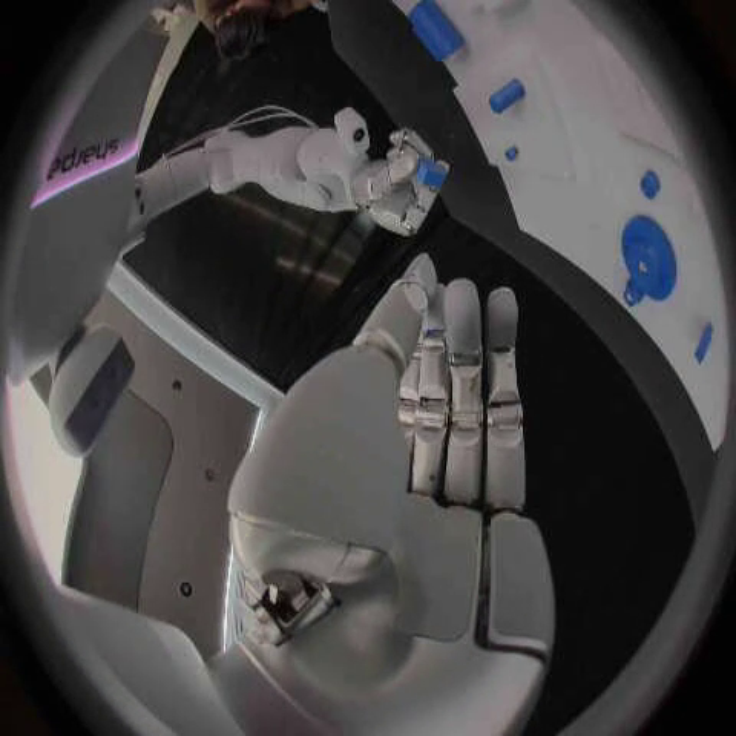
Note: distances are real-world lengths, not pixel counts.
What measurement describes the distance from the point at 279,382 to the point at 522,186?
1996 millimetres

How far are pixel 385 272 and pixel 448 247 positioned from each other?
0.496m

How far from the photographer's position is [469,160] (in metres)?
0.311

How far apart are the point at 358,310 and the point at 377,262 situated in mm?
309

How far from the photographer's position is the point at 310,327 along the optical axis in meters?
1.622

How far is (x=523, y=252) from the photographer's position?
346 mm

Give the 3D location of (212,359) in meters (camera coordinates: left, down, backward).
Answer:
(1.160, -0.045, -1.272)

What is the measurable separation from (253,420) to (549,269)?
1818mm

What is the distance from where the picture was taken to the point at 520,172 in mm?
197

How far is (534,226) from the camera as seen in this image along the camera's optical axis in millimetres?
251

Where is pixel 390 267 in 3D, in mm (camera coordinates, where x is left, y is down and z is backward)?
(-129, -567, -1429)

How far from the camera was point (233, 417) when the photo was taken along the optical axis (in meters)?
1.363

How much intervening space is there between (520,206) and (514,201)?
1.6 cm

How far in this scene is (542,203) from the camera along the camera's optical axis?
0.645 feet

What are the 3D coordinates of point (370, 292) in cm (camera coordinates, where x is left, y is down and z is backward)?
(1.2, -44.3, -151.0)

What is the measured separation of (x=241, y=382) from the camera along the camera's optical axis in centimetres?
145.6

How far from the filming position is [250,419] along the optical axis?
1.484 meters

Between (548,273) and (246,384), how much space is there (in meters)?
1.802
